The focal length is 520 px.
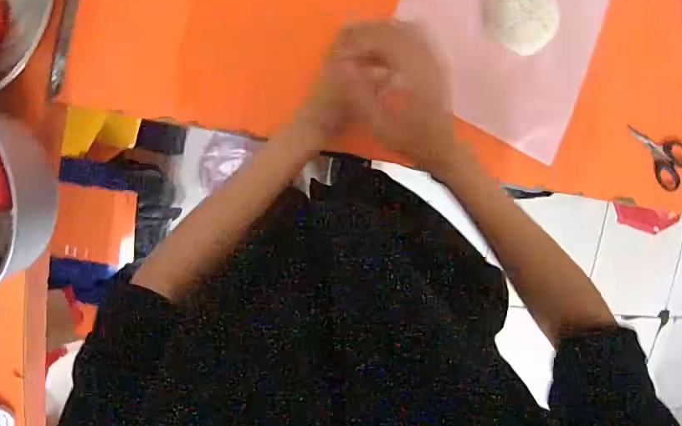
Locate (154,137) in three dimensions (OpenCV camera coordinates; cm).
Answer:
(-45.8, -17.9, 119.7)

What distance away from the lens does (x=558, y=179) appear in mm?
570

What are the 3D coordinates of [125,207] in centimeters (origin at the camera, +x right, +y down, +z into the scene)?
(-46.7, -0.4, 105.4)

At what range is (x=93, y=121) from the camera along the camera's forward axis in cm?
109.9

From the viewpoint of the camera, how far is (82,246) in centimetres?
103.8

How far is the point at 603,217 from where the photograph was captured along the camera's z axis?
1.481 metres

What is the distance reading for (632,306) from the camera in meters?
1.606

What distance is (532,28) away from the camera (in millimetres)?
502

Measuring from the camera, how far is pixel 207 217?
396mm

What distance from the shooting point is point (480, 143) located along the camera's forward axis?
536 millimetres

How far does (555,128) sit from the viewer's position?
22.63 inches
